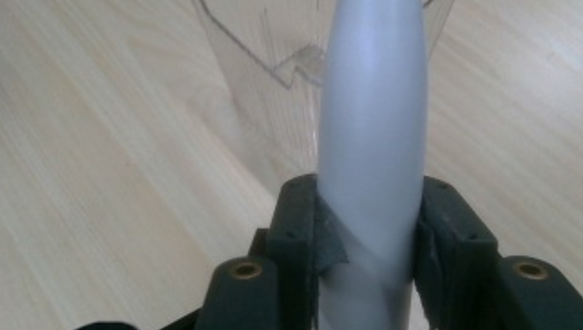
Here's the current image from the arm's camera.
The container at (x=296, y=44) sits 29.8cm from the camera.
Measured point to point, the stick at (x=370, y=144) and the container at (x=296, y=44) are 23.2cm apart.
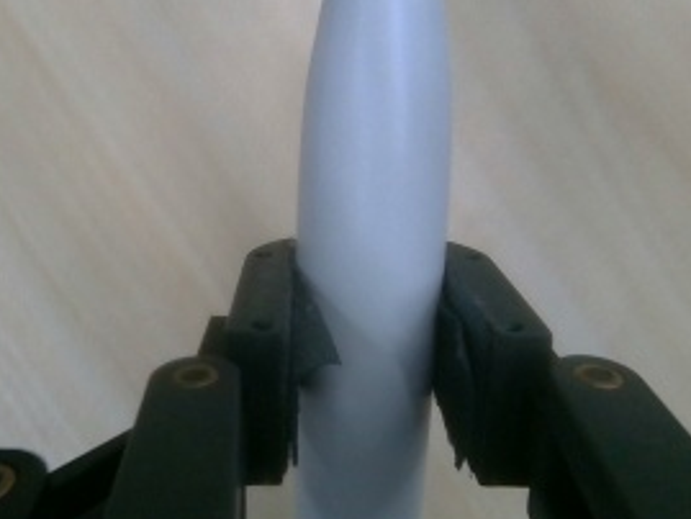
The point at (x=404, y=335) sits 8.8cm from the camera.
Measured point to point, the toothbrush handle at (x=371, y=132) and the point at (x=630, y=186) are 14.9cm apart.
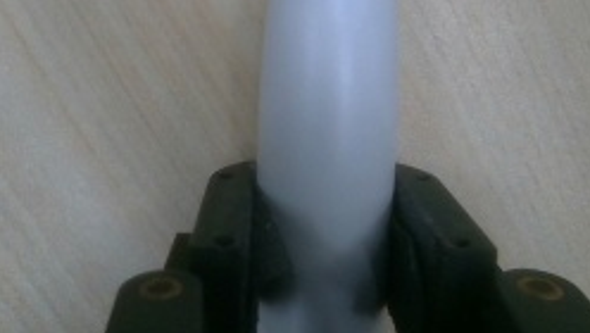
The white tube at (x=329, y=98) sits 8.2cm from the camera.
Measured point to point, the point at (x=222, y=241) and the point at (x=526, y=224) are 7.6cm apart.
